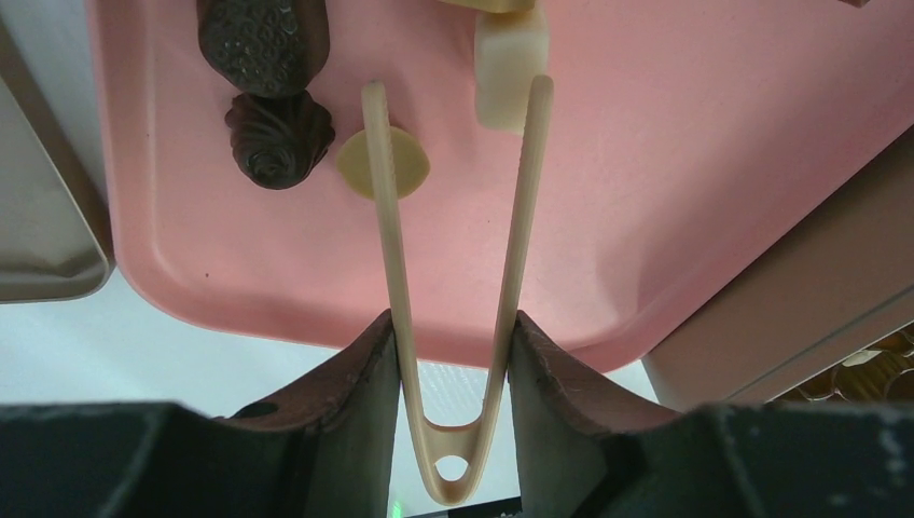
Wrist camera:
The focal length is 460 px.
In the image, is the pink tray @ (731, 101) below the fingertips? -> no
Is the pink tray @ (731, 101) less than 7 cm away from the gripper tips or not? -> no
